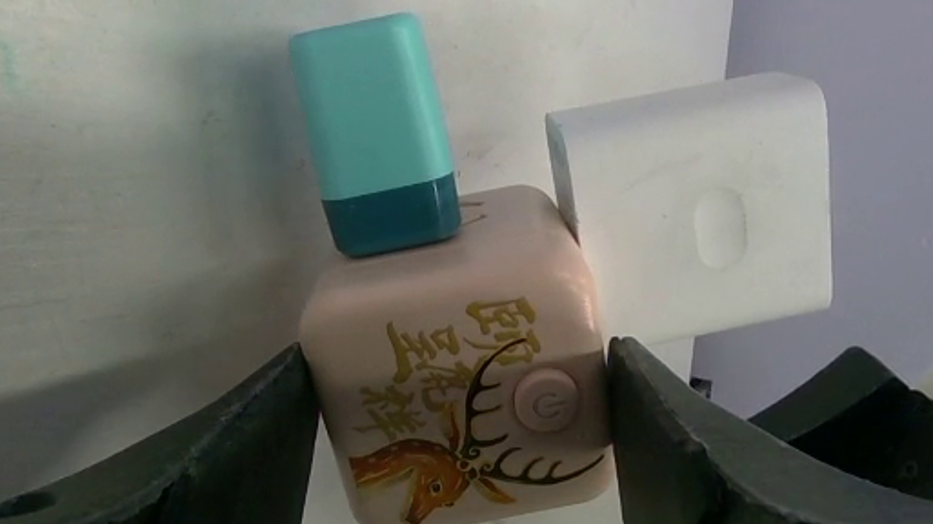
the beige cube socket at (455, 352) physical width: 53 mm
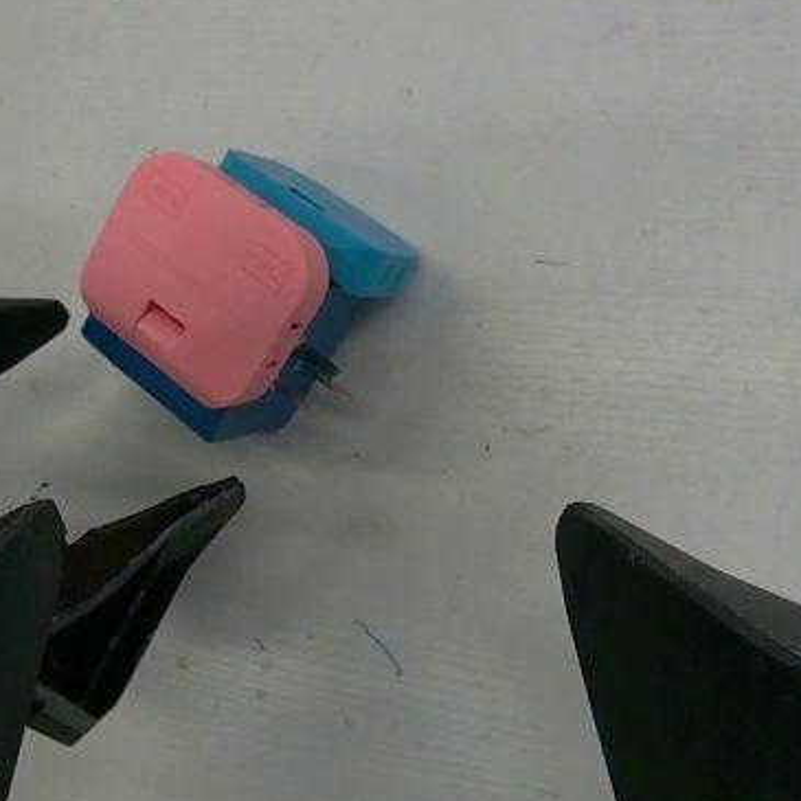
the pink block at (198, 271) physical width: 67 mm
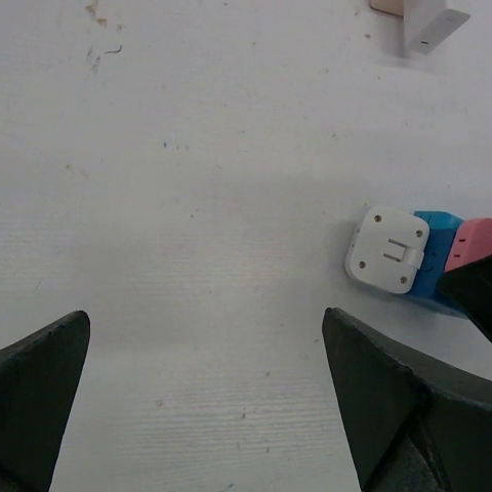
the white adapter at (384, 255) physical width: 56 mm
